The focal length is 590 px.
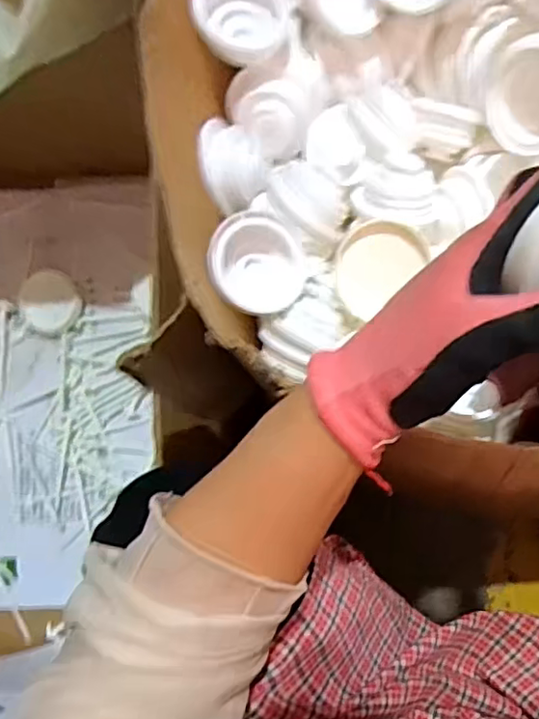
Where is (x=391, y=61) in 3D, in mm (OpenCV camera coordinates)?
(115, -240, 569)

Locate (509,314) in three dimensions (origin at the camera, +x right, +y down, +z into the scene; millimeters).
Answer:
(92, -16, 219)

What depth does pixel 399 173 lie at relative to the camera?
20.28 inches

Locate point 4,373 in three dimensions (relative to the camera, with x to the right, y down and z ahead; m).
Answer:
(-0.342, 0.040, 0.903)

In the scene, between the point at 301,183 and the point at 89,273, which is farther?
the point at 89,273

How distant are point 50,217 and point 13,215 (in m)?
0.049

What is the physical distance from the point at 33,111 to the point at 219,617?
0.989m

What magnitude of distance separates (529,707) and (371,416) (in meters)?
0.305

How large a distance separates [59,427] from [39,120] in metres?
0.497

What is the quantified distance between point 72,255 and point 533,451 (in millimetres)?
725

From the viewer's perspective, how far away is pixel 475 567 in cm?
69.2

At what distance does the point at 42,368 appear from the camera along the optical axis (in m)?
0.876

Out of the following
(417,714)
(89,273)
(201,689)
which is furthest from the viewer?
(89,273)

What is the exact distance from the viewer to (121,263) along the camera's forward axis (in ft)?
3.066

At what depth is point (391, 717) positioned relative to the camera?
373 millimetres

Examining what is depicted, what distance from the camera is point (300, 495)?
0.279 m

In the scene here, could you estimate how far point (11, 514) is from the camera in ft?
2.792

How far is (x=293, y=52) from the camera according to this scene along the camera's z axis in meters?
0.563

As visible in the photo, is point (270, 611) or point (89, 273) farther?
point (89, 273)

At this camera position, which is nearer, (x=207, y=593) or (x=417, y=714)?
(x=207, y=593)

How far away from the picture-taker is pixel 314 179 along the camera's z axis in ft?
1.696

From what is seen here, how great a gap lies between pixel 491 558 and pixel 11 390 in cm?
68.2

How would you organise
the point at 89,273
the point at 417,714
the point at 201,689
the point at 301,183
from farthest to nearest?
the point at 89,273, the point at 301,183, the point at 417,714, the point at 201,689
